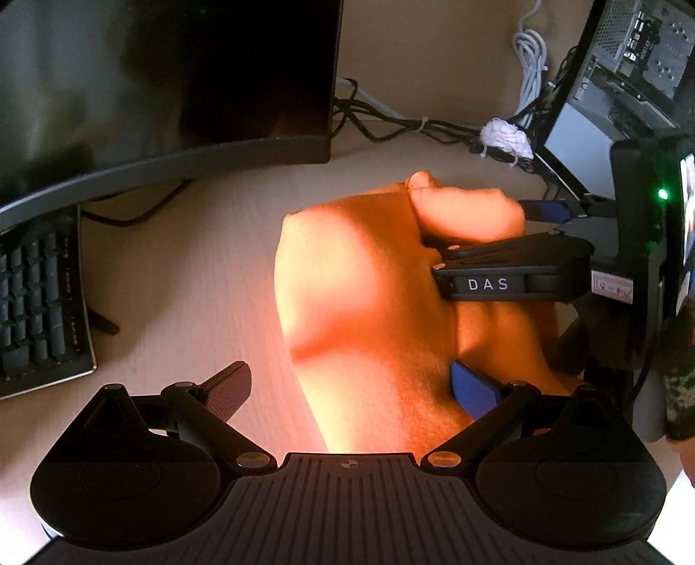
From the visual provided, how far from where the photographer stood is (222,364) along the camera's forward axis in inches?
7.41

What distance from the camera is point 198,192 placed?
270 millimetres

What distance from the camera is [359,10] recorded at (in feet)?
0.832

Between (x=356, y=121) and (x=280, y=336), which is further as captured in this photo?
(x=356, y=121)

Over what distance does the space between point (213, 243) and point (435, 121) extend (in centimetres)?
32.6

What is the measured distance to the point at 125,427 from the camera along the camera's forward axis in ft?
0.200

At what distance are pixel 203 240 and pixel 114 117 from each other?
0.438 ft

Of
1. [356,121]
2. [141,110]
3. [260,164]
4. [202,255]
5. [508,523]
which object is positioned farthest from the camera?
[356,121]

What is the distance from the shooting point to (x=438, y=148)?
0.371 meters

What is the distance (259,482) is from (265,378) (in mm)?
142

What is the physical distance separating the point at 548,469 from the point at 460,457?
2.0 centimetres

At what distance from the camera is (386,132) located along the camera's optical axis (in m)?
0.366

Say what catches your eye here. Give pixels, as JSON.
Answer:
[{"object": "small pale sticker", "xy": [612, 287]}]

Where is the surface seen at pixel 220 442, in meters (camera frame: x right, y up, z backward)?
(-0.030, -0.038, -0.065)

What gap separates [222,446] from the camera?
0.063 meters

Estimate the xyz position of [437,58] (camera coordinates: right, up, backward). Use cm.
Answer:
(11.2, 27.7, -31.9)

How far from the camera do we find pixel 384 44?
29.4cm
